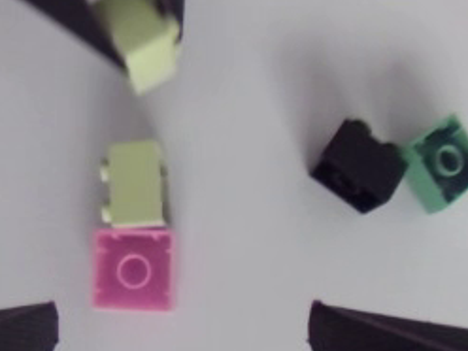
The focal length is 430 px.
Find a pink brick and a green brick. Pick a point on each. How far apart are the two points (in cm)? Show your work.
Pink brick: pixel (133, 284), depth ≈ 16.4 cm
Green brick: pixel (446, 167), depth ≈ 16.4 cm
Difference in the image plane ≈ 14.2 cm
Depth difference = 16.4 - 16.4 = 0.0 cm
Total distance = √(difference in the image plane² + depth difference²) = √(14.2² + 0.0²) = 14.2 cm
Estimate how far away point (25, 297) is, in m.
0.19
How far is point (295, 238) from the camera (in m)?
0.18
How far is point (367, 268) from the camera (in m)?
0.18
